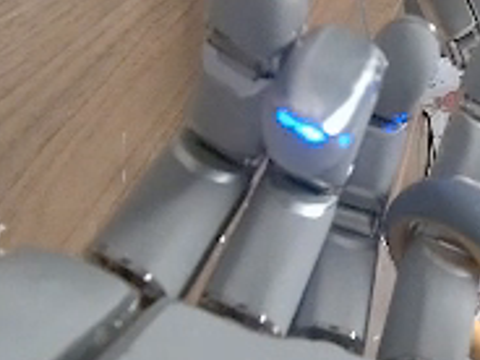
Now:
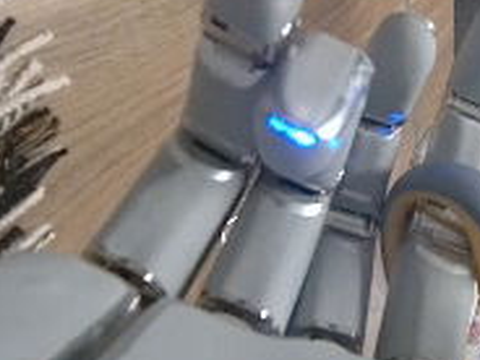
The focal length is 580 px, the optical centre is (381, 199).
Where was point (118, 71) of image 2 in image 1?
[35, 27]
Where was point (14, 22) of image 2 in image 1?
out of view
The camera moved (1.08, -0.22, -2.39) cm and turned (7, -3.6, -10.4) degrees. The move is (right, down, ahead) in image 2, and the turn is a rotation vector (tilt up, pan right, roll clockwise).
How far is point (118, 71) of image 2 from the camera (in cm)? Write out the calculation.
Match in image 1: (35, 27)
Lens distortion: small, but non-square pixels can throw off triangulation
Estimated depth ≈ 28.2 cm
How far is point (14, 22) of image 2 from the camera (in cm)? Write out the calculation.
Match in image 1: out of view, so can't triangulate
Estimated depth ≈ 22.4 cm
